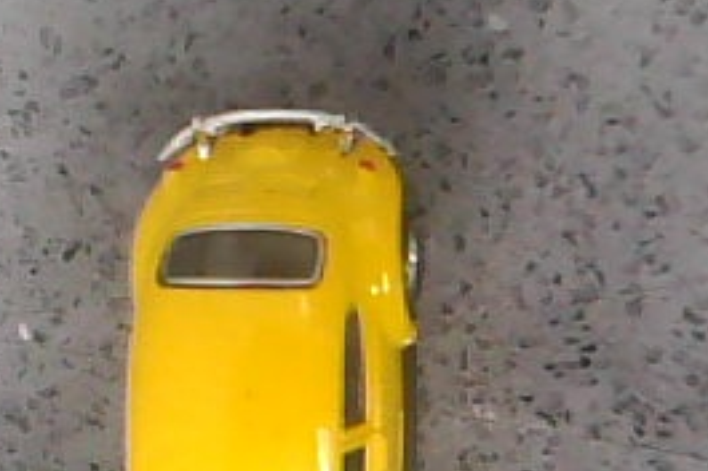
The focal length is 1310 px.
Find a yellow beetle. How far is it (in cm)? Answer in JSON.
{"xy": [276, 247], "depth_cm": 20.2}
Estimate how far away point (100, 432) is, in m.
0.245
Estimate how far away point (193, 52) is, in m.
0.234
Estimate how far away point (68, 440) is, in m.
0.247
